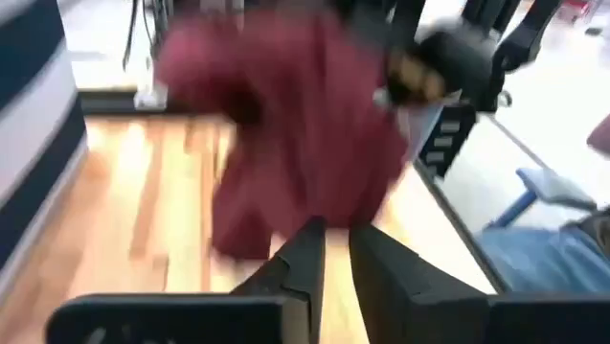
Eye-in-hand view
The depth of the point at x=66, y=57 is 14.9 in.
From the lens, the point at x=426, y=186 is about 22.0 in away.
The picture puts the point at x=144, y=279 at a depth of 14.2 in.
